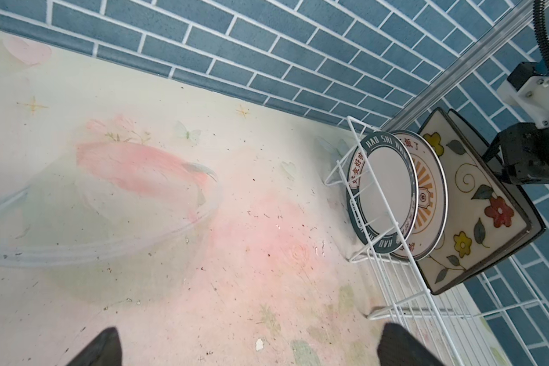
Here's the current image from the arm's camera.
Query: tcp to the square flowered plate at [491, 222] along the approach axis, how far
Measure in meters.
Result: 0.253 meters.
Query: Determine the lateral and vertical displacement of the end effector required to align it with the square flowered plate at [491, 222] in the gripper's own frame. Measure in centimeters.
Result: Right by 32.4 centimeters, down by 14.8 centimeters.
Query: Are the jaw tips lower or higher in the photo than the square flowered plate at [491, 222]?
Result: Lower.
